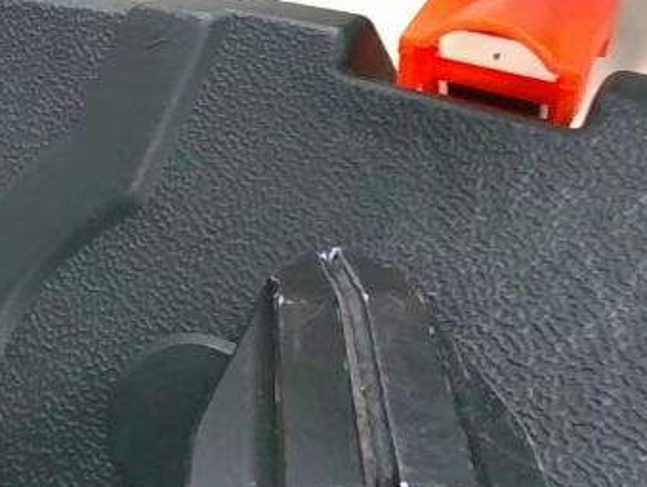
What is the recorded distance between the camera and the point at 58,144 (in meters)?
0.143

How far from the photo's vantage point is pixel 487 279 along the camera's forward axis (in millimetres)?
115

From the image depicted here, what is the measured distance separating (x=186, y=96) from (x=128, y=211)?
2.4cm

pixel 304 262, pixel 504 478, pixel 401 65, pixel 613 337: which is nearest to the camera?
pixel 504 478

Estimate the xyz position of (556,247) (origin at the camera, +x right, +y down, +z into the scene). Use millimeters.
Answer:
(34, 1, 114)

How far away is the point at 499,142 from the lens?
0.121 m

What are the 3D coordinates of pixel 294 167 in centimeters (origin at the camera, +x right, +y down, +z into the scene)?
(-0.5, -1.3, 12.9)

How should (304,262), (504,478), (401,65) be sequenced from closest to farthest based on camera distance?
(504,478) → (304,262) → (401,65)

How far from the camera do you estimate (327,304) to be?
0.257 feet

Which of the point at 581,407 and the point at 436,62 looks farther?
the point at 436,62

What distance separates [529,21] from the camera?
0.123 metres

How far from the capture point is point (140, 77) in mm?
142

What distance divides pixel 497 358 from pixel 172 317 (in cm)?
5.2

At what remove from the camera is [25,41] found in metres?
0.154

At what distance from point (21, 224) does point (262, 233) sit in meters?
0.049

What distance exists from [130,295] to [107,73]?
46 mm

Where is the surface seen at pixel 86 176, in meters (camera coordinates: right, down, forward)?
(-0.044, -0.012, 0.138)

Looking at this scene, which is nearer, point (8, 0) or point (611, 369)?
point (611, 369)

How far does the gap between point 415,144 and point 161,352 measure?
54 millimetres

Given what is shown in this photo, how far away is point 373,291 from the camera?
3.26 inches

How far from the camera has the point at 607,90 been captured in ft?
0.397

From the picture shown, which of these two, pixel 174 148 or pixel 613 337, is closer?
pixel 613 337
